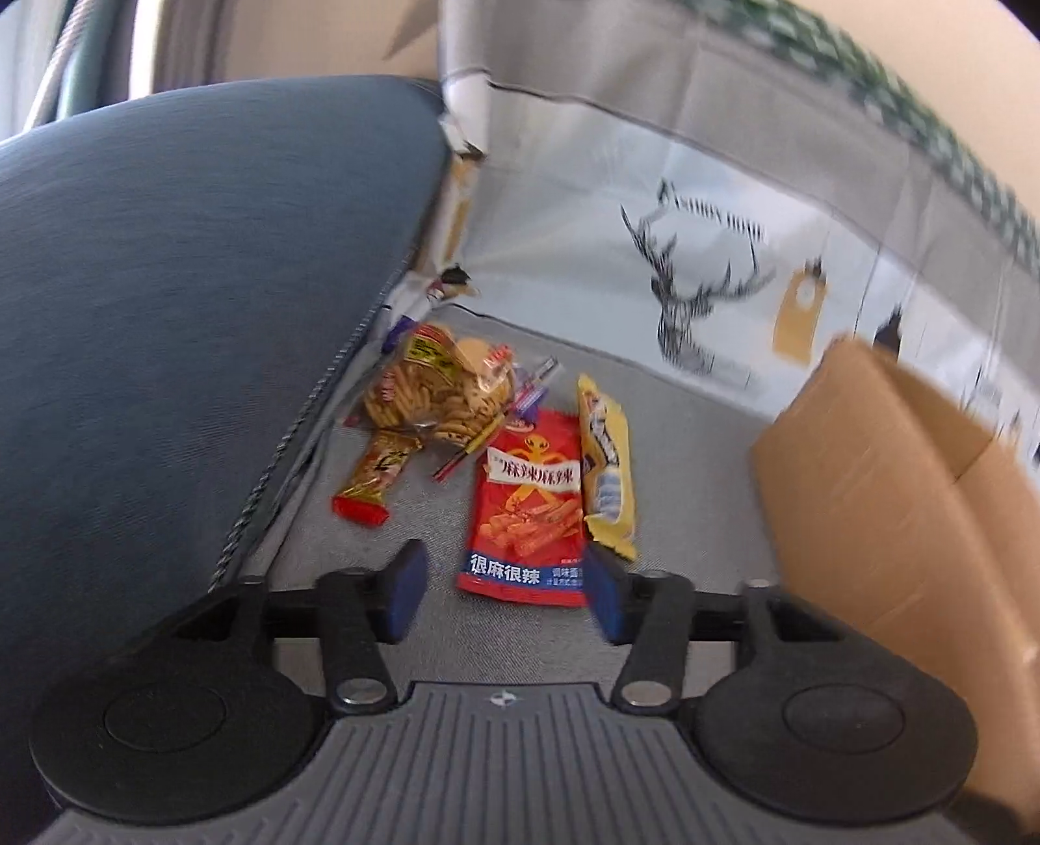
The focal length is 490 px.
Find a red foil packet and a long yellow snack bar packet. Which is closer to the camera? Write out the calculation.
Red foil packet: pixel (528, 538), depth ≈ 22.8 cm
Long yellow snack bar packet: pixel (601, 418), depth ≈ 27.9 cm
Compare the depths: 22.8 < 27.9
Closer to the camera: red foil packet
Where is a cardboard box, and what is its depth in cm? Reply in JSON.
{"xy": [904, 520], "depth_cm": 18.1}
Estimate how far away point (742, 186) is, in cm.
43.2
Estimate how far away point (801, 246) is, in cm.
44.8
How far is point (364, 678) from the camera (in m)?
0.062
